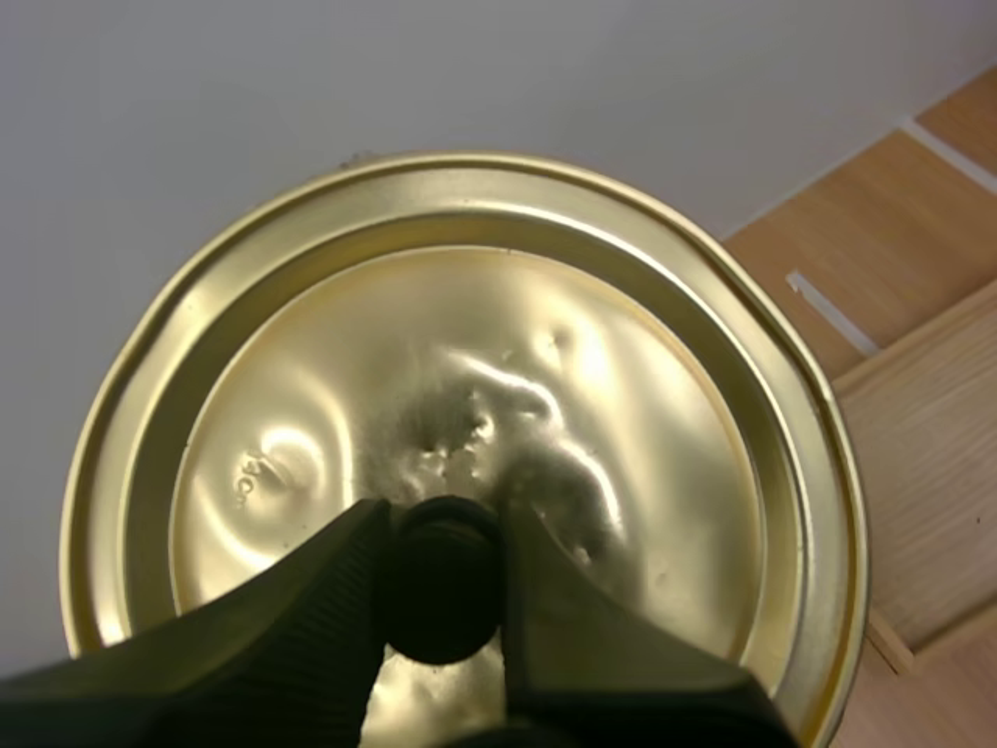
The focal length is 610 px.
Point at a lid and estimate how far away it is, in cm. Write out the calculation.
Location: (424, 326)
Opposite edges: (106, 379), (856, 474)
Size in the image = sqrt((856 - 106)^2 + (474 - 379)^2) = 756 px
Physical size: about 16.1 cm
Distance from the camera = focal length * physical size / size in the image = 610 * 16.1 / 756 = 13.0 cm
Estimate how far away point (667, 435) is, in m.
0.136
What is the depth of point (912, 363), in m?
0.413
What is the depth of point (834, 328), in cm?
44.6
